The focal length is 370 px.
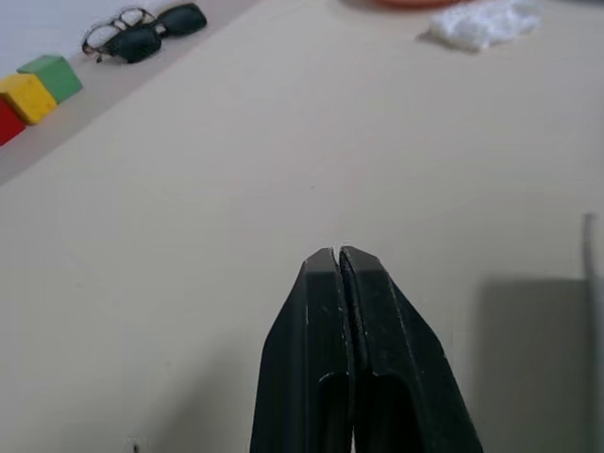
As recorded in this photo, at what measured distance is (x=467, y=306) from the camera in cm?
17.1

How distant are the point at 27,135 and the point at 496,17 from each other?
492 mm

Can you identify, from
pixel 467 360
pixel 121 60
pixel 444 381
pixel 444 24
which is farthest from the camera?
pixel 121 60

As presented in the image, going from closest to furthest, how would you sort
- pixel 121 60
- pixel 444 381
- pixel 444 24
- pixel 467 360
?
pixel 444 381
pixel 467 360
pixel 444 24
pixel 121 60

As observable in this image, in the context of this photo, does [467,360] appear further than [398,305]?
Yes

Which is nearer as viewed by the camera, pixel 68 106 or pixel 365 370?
pixel 365 370

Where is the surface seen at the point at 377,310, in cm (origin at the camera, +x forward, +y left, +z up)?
(6.7, -1.4, -1.5)

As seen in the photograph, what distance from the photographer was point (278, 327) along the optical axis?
6.8cm

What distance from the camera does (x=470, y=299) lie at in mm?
173

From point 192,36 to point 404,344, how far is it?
54.3 cm

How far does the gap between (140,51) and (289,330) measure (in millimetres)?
523

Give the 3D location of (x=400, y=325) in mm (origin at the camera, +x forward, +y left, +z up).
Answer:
(65, -17, -17)

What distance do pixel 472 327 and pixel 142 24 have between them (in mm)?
540

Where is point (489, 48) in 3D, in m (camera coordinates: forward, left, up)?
(0.327, -0.166, 0.159)

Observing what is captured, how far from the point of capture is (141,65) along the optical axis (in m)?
0.470

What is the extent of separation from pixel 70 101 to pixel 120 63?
0.090m

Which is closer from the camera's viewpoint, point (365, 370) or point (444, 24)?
point (365, 370)

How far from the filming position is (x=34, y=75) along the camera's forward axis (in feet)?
1.369

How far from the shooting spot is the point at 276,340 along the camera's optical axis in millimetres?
66

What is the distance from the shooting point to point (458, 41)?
336 mm

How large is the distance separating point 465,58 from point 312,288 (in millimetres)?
329

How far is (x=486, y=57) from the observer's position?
31.8cm

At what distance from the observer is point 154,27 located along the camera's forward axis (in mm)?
498
